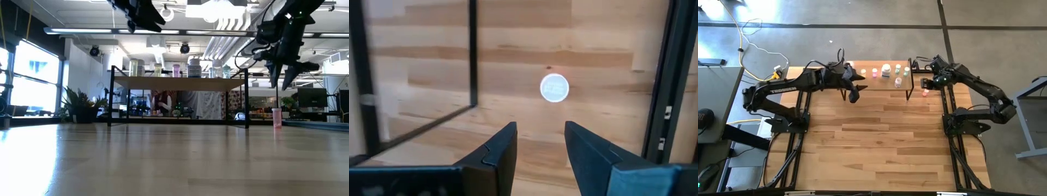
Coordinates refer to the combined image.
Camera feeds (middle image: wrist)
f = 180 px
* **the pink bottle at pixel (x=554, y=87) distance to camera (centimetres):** 16.6
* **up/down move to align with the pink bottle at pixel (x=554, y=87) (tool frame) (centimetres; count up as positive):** +0.7
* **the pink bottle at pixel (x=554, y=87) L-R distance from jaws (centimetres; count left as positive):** -1.6
